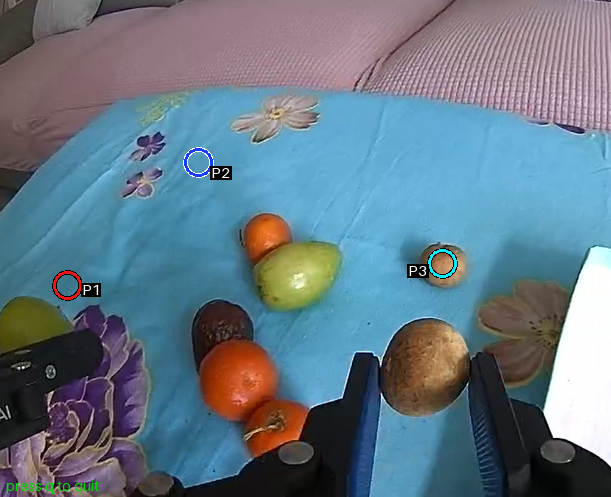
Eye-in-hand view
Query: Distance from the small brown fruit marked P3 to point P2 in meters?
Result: 0.243
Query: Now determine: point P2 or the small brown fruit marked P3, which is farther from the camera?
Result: point P2
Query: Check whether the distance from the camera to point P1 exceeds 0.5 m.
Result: no
